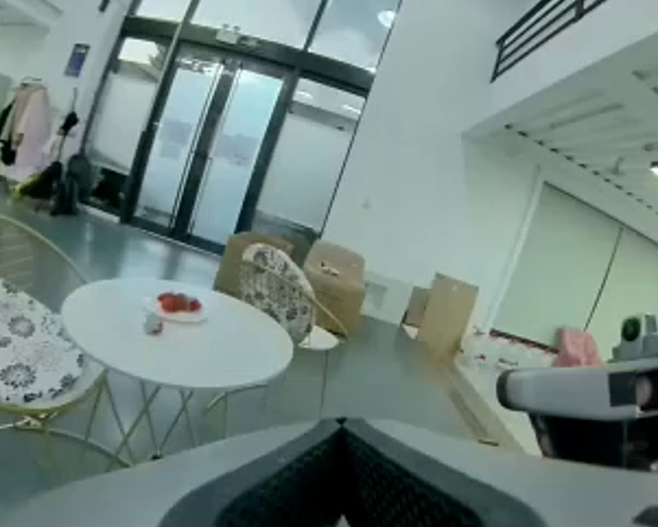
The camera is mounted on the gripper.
the spot at pixel [191, 147] observed depth - 13 feet.
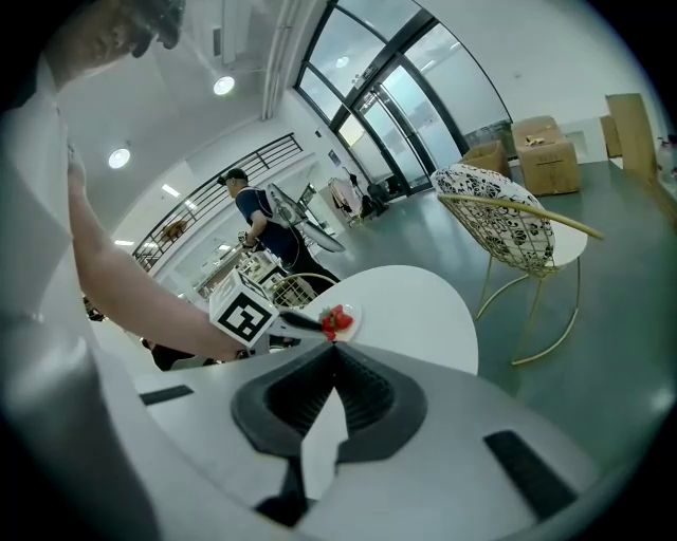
the spot at pixel [412, 147] observed depth - 9 feet.
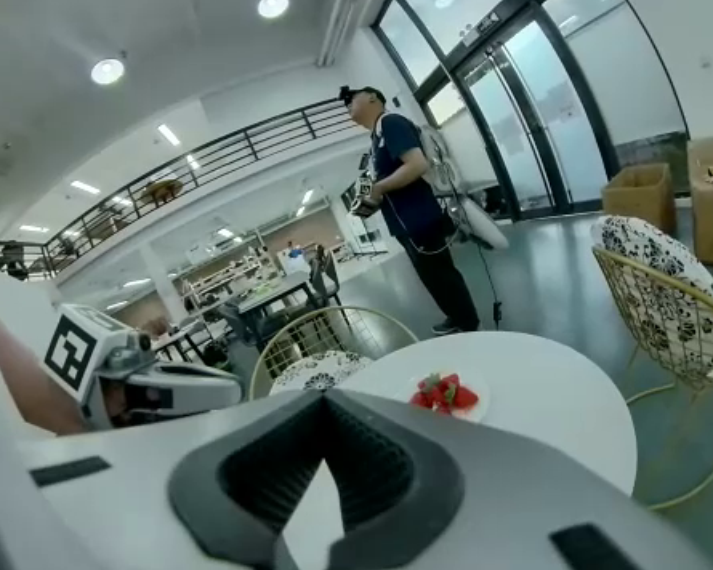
the spot at pixel [348, 80] observed depth - 14 feet.
